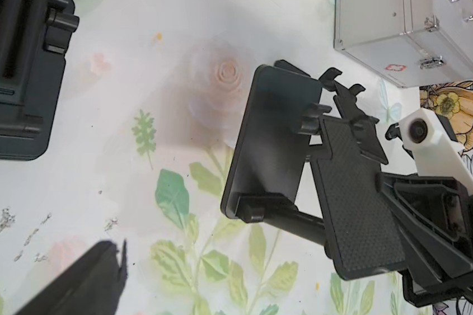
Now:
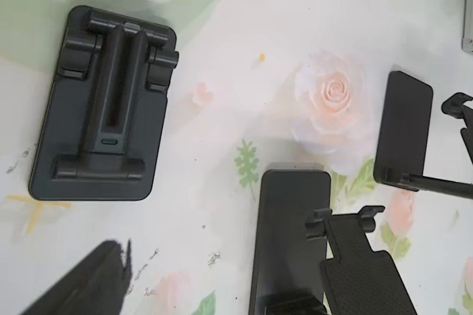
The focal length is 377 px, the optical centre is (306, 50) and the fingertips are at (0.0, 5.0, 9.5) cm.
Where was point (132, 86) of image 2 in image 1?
[31, 43]
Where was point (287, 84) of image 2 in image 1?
[183, 63]
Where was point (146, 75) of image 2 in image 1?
[44, 35]
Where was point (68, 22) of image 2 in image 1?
out of view
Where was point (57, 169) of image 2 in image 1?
out of view
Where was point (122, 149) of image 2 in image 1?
[19, 101]
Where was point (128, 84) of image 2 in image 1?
[26, 40]
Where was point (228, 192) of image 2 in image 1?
[126, 159]
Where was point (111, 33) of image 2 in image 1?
out of view
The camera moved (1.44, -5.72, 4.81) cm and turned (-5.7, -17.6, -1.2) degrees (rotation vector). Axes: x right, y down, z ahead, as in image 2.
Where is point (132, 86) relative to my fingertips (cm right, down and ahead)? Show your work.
Same point in image 1: (31, 43)
Lens distortion: small
Without the rotation = (31, 43) rotated by (5.7, 17.6, 1.2) degrees = (179, 5)
Parallax in y = 5 - 86 = -81 px
Pixels from centre = 5 - 50 = -45 px
Depth = (focal length · move down - pixels from centre · move ahead) / parallax = (377 · (-5.72) - (-45) · 4.81) / (-81) = (-2156.44 - (-216.45)) / (-81) = -1939.99 / (-81) = 24.0 cm
Right of the camera = (x - centre x) · depth / focal length = (132 - 306) · 24.0 / 377 = -11.1 cm
Down from the camera = (y - centre y) · depth / focal length = (86 - 50) · 24.0 / 377 = 2.3 cm
Offset = (right, down, depth) - fingertips = (-11.1, 2.3, 24.0) - (0.0, 5.0, 9.5) = (-11.1, -2.7, 14.5) cm
Between the fingers? no
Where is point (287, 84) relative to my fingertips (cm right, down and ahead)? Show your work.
Same point in image 1: (183, 63)
Lens distortion: small
Without the rotation = (183, 63) rotated by (5.7, 17.6, 1.2) degrees = (303, 24)
Parallax in y = 24 - 84 = -60 px
Pixels from centre = 24 - 50 = -26 px
Depth = (focal length · move down - pixels from centre · move ahead) / parallax = (377 · (-5.72) - (-26) · 4.81) / (-60) = (-2156.44 - (-125.06)) / (-60) = -2031.38 / (-60) = 33.9 cm
Right of the camera ≈ -1.6 cm
Down from the camera ≈ 2.9 cm
Offset = (right, down, depth) - fingertips = (-1.6, 2.9, 33.9) - (0.0, 5.0, 9.5) = (-1.6, -2.1, 24.4) cm
Between the fingers? no
